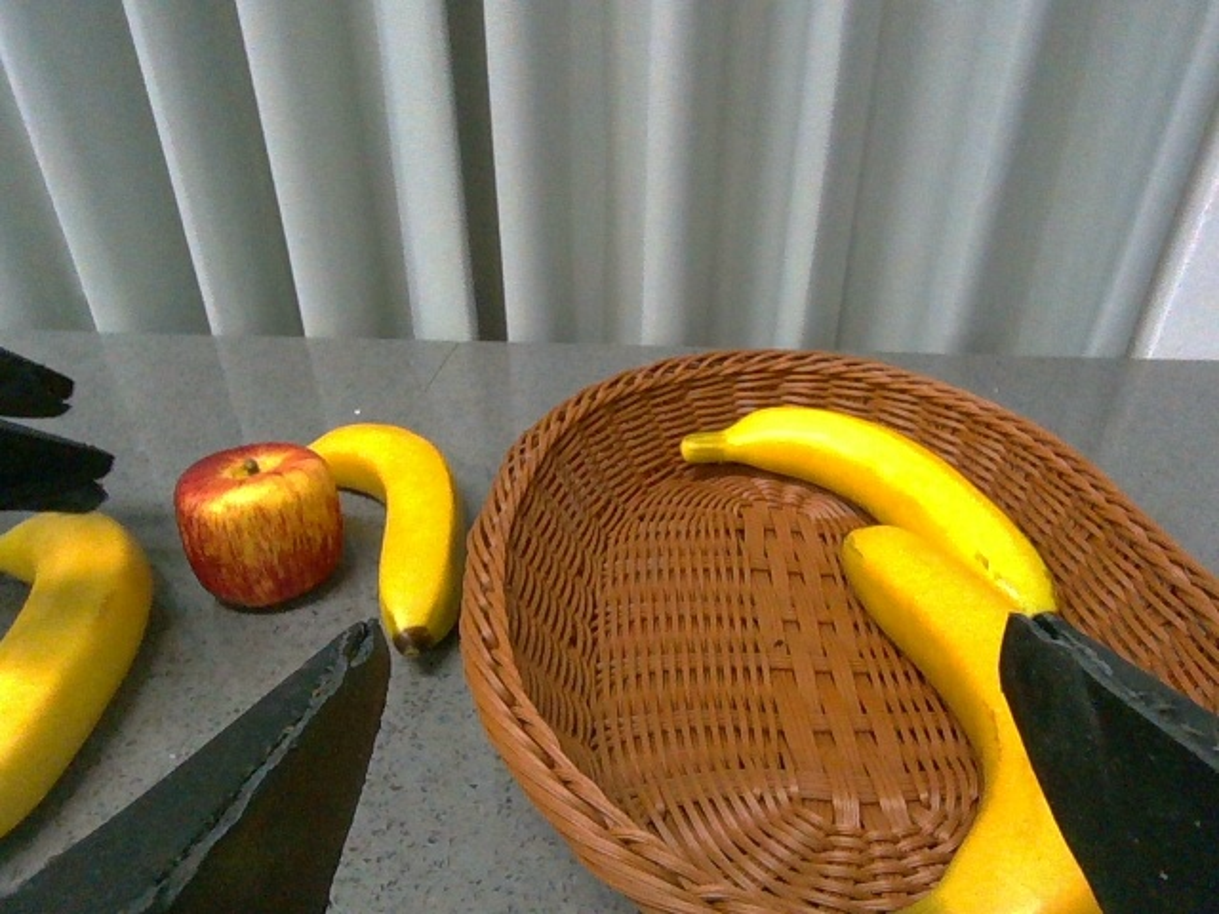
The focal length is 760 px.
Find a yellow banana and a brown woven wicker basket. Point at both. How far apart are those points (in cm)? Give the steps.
Yellow banana: at (865, 461), depth ~ 36.9 cm
Brown woven wicker basket: at (692, 695), depth ~ 28.7 cm
Offset across the image ~ 12.9 cm
Depth offset = 36.9 - 28.7 = 8.2 cm
Distance = sqrt(offset across the image**2 + depth offset**2) = sqrt(12.9**2 + 8.2**2) = 15.3 cm
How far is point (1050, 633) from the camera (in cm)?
9.2
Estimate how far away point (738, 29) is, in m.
0.55
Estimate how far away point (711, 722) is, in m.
0.28
